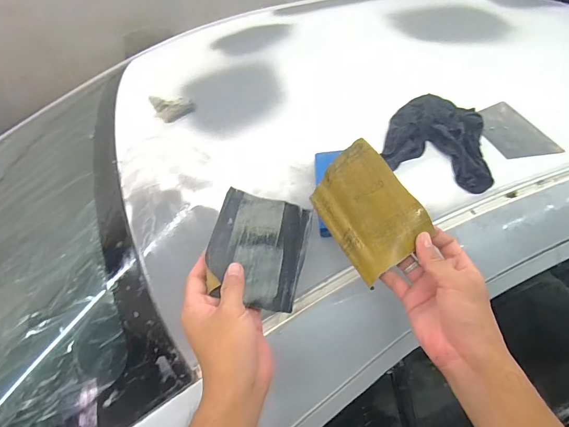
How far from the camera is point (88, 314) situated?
53.7cm

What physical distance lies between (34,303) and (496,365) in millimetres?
632

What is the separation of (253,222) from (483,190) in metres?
0.325

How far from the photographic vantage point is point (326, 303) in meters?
0.451

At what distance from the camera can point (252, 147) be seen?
24.97 inches

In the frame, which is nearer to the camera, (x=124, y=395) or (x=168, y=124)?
(x=124, y=395)

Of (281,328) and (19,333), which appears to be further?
(19,333)

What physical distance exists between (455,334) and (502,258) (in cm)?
20.4

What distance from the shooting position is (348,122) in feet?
2.071

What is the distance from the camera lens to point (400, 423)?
1.577 feet

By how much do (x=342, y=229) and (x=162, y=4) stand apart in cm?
257.4

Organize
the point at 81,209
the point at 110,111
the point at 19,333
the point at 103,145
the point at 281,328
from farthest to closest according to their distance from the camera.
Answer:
the point at 110,111
the point at 103,145
the point at 81,209
the point at 19,333
the point at 281,328

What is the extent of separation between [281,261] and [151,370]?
0.736 ft

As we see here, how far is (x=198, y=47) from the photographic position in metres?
0.917

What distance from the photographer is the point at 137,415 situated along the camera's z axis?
45.2cm

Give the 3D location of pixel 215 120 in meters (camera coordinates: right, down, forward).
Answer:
(-0.131, -0.180, 0.713)

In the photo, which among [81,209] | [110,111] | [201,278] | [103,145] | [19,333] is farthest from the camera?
[110,111]

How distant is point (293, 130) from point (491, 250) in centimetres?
37.5

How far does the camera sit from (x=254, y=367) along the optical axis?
0.326 meters

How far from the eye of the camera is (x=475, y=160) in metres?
0.512

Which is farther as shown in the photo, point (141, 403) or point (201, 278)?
point (141, 403)

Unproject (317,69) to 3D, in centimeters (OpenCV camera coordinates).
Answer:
(7.0, -29.6, 73.8)

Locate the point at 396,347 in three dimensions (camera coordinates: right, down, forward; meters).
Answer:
(0.141, 0.168, 0.443)
